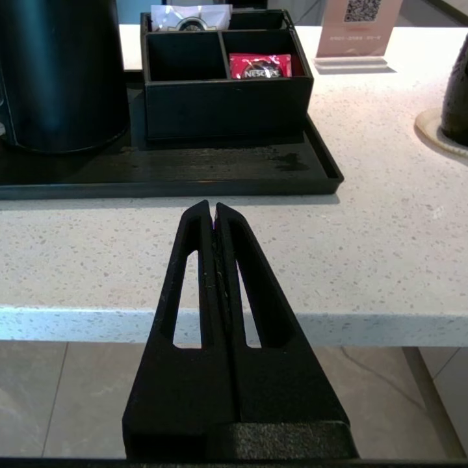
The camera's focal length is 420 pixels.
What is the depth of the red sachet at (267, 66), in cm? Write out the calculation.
Physical span ≈ 6.4 cm
Edges: (230, 66), (290, 66)
Span in pixels = 290 - 230 = 60 px
Distance from the camera = focal length * physical span / span in pixels = 420 * 6.4 / 60 = 44.8 cm
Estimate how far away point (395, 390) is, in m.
1.124
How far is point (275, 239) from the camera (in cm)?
33.7
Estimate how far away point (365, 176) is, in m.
0.397
